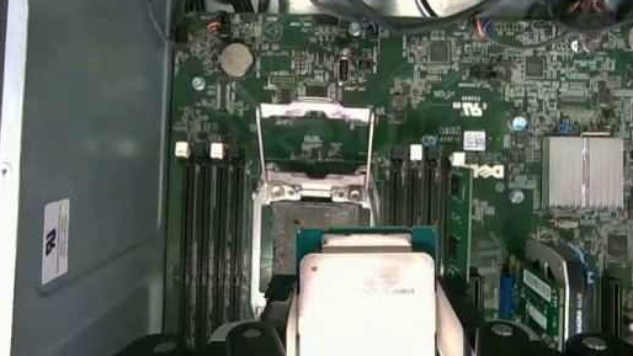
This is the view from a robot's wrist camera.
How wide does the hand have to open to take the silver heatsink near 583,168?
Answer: approx. 4.6 centimeters
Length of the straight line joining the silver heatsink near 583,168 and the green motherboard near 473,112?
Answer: approx. 7.0 centimeters
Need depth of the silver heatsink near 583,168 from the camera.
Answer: approx. 28.3 centimeters
